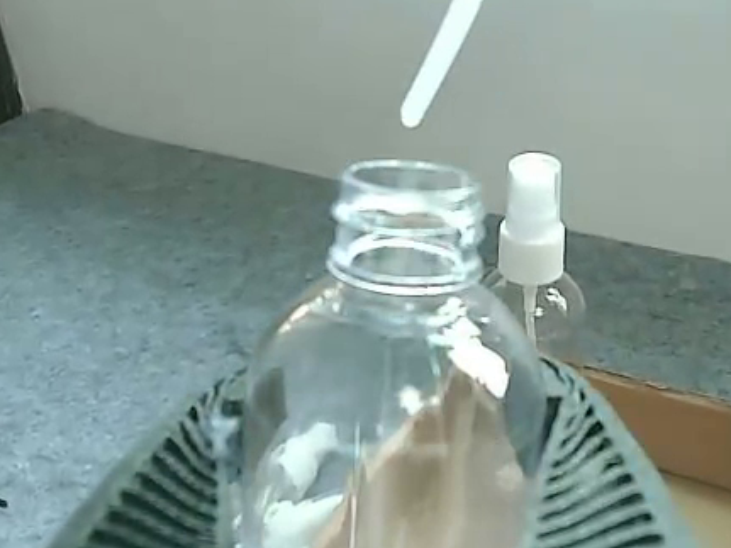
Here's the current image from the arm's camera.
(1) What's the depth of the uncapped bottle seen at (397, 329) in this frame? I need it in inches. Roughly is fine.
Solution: 4 inches
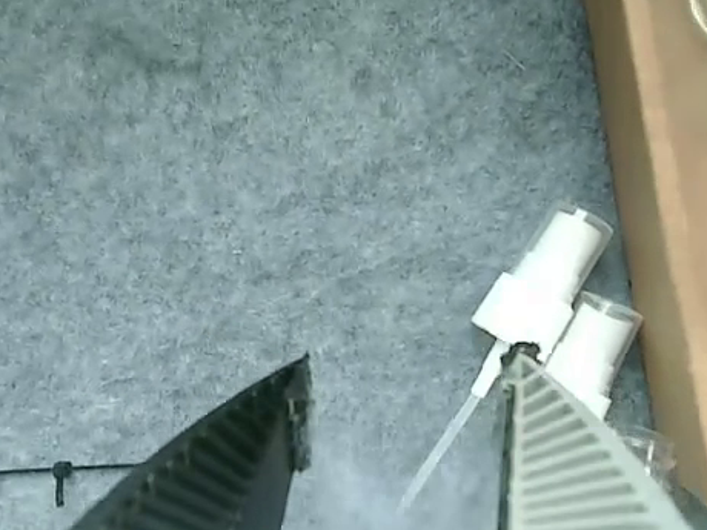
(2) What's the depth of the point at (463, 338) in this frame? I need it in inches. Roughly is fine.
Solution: 8 inches
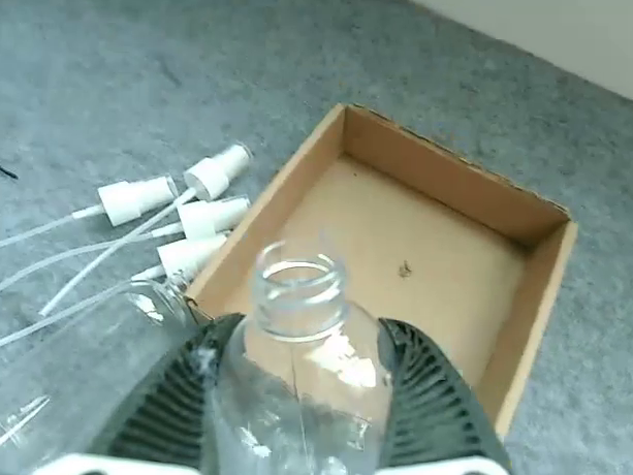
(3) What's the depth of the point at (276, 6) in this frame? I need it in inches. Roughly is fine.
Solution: 15 inches
